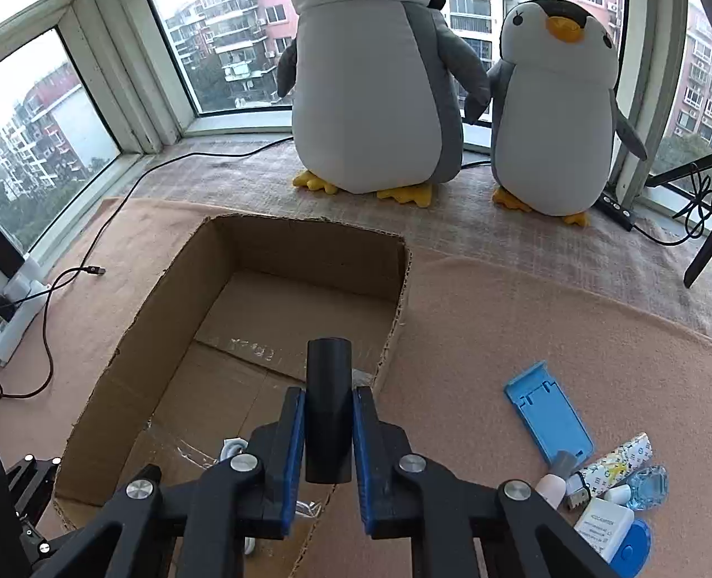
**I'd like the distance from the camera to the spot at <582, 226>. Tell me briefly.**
The range from the camera to the spot at <582, 226> is 290 millimeters.

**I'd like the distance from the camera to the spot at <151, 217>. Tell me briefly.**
The range from the camera to the spot at <151, 217> is 380 millimeters.

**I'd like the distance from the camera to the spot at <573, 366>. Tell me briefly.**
The range from the camera to the spot at <573, 366> is 210 millimeters.

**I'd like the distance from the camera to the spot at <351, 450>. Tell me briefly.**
The range from the camera to the spot at <351, 450> is 110 millimeters.

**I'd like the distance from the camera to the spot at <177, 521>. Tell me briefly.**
The range from the camera to the spot at <177, 521> is 56 millimeters.

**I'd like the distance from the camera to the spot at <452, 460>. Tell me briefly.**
The range from the camera to the spot at <452, 460> is 186 millimeters.

